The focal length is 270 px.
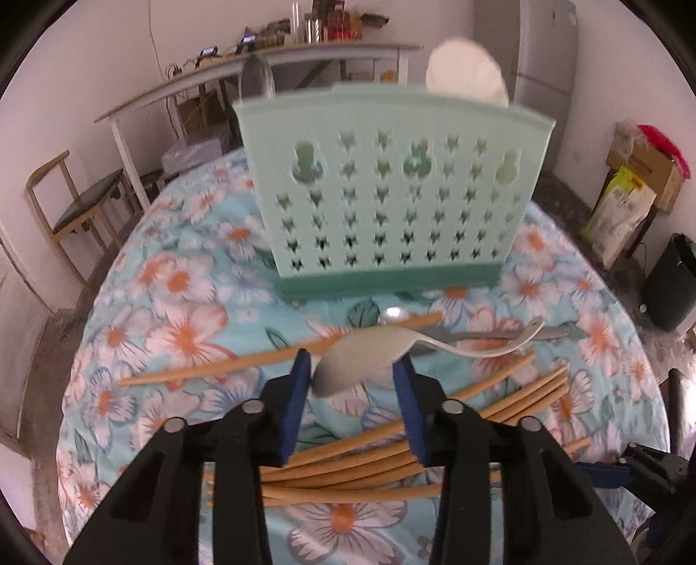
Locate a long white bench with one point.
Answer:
[333, 53]

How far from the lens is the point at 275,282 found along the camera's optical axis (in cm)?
20.2

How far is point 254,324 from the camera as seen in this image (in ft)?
0.510

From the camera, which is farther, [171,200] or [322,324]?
[171,200]

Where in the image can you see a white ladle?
(466, 70)

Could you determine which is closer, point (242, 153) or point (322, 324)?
point (322, 324)

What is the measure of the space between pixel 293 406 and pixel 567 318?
0.217 m

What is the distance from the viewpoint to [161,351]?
147 mm

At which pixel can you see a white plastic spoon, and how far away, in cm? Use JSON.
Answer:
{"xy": [370, 352], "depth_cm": 10.7}

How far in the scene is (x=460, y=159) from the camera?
0.123 m

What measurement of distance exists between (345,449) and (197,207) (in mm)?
284

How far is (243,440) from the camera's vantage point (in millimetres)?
61

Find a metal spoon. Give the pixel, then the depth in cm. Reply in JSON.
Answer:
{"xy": [392, 315], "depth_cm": 17.8}

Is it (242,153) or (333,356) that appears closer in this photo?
(333,356)

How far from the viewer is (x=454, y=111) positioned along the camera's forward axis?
0.335 ft

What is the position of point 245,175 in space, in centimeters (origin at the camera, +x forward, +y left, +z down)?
(29.4, 12.8, -14.5)

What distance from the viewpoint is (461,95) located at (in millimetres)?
96

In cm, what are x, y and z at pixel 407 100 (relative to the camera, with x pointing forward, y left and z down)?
(9.9, -2.8, -9.0)

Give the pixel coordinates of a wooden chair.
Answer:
(74, 209)

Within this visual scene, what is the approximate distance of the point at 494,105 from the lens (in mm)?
97

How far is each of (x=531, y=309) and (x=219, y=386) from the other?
22.9 centimetres

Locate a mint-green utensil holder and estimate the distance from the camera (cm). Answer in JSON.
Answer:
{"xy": [392, 196], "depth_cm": 14.0}

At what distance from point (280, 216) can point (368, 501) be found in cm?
16.1
